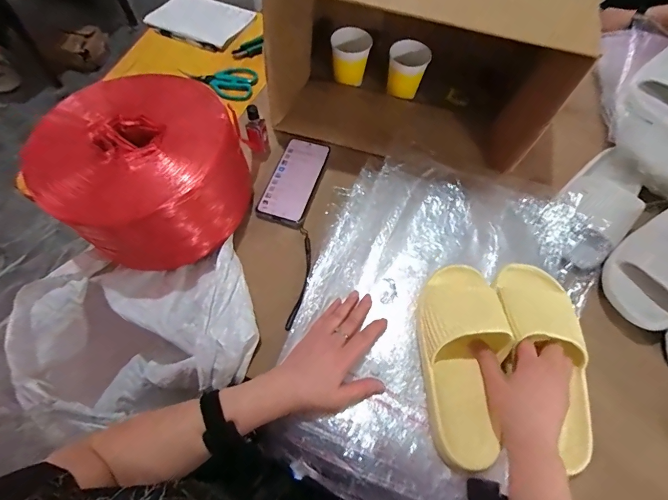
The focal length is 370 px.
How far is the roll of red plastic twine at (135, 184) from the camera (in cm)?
52.6
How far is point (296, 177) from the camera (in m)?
0.594
